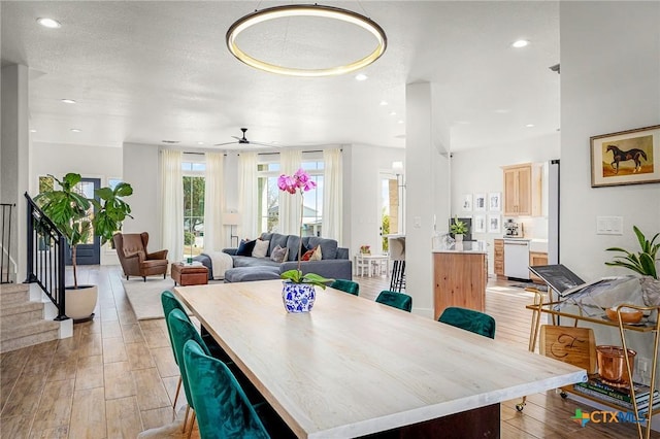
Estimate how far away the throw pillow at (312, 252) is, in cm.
741.4
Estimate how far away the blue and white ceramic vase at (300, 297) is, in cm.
214.1
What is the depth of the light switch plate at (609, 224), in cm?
281.8
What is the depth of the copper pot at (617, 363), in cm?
253.5
